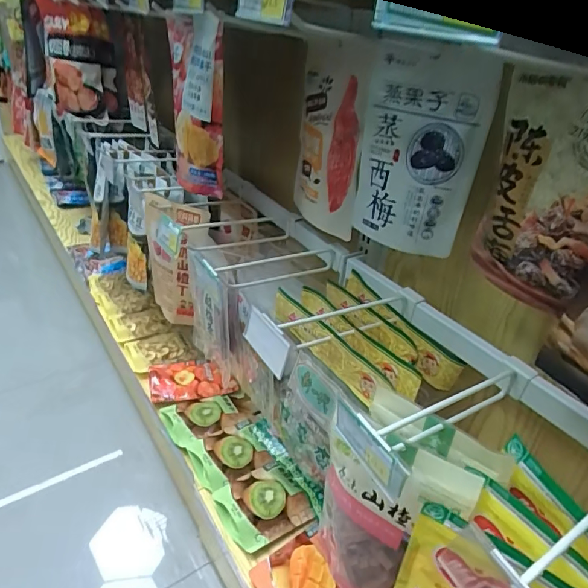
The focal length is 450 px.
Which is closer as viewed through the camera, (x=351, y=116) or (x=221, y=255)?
(x=351, y=116)

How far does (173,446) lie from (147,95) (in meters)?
0.670

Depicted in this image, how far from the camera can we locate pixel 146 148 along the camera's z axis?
106.3 centimetres

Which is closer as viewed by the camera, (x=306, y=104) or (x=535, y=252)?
(x=535, y=252)

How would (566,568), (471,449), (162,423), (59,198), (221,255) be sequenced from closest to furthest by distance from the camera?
(566,568) → (471,449) → (221,255) → (162,423) → (59,198)

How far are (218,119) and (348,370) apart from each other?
1.127ft

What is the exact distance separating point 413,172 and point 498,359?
0.218 meters

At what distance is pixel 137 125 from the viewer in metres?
1.057

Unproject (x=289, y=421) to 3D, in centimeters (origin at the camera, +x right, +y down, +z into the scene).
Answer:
(-0.6, 17.6, 62.1)

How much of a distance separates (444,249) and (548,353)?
0.566 ft

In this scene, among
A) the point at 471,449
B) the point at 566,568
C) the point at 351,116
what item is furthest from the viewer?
the point at 351,116

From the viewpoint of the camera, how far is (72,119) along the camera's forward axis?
1.146 meters

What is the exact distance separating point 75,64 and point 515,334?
1141 mm

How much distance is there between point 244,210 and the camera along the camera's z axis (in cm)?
83.9

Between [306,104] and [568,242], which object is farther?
[306,104]

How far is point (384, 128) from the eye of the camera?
48.7cm

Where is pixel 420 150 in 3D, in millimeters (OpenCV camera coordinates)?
(132, -150, 470)

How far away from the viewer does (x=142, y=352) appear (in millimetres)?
937

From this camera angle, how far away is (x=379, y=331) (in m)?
0.563

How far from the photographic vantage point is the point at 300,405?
58.4cm

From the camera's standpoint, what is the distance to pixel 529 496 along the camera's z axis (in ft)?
1.297

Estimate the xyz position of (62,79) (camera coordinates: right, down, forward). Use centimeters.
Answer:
(-56.4, -52.3, 109.6)

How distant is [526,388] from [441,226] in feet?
0.620
